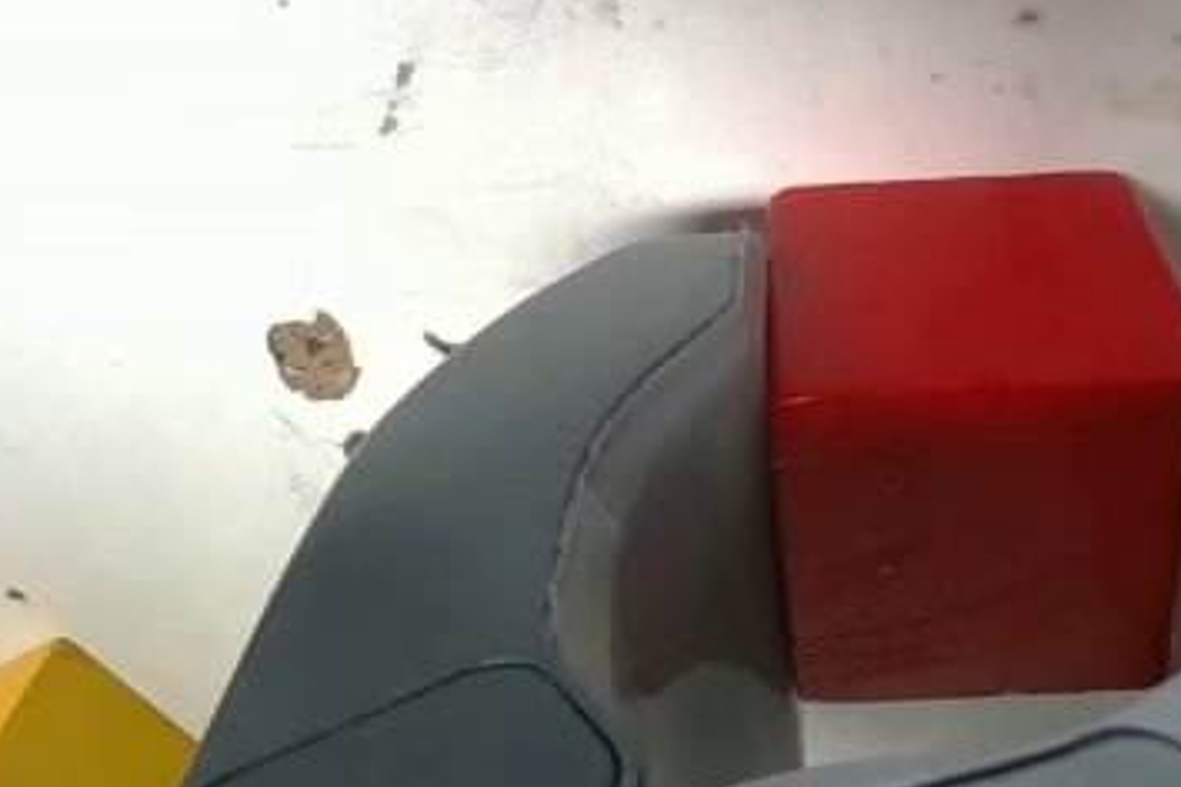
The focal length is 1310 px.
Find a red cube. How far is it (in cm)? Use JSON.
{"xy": [989, 348], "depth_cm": 11.4}
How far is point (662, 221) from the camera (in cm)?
14.8
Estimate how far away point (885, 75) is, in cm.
13.8
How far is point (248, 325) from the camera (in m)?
0.156
